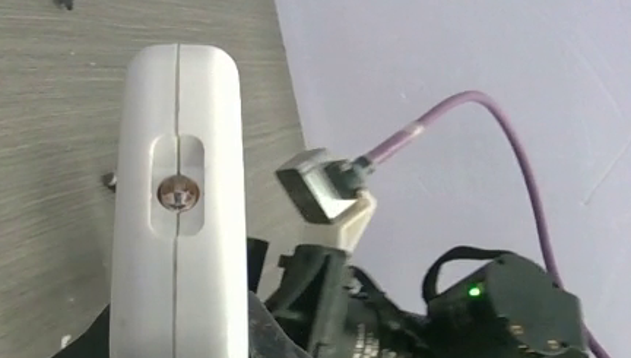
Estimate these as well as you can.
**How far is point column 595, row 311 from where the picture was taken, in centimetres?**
about 81.2 centimetres

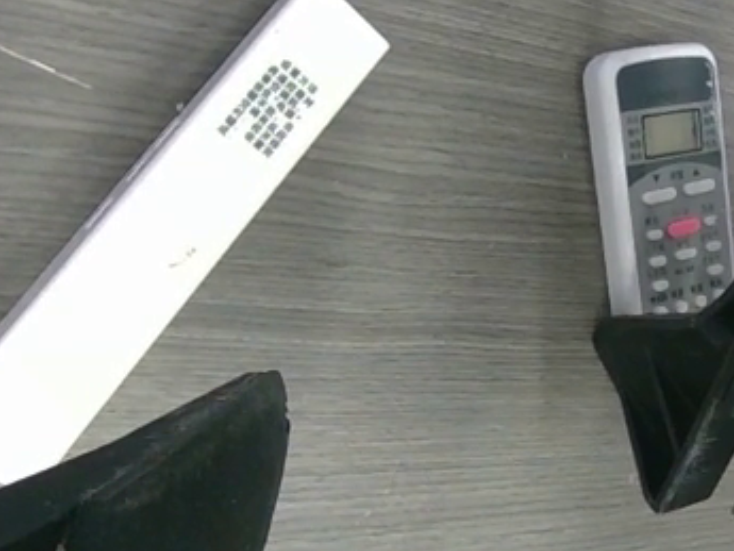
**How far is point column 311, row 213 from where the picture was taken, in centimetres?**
about 29.0 centimetres

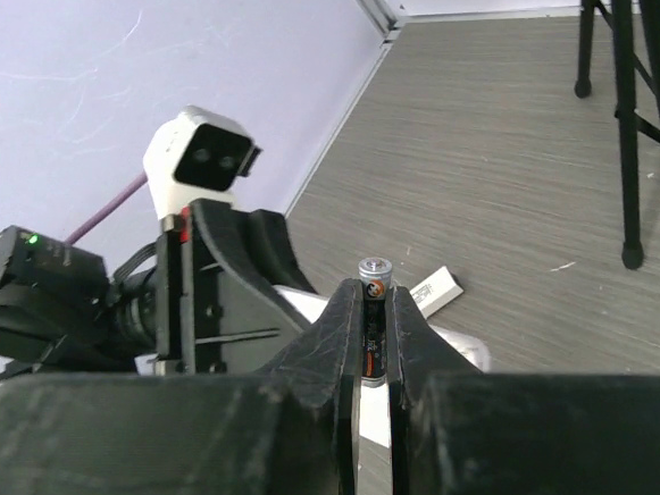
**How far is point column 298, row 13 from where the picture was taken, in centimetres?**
about 78.6 centimetres

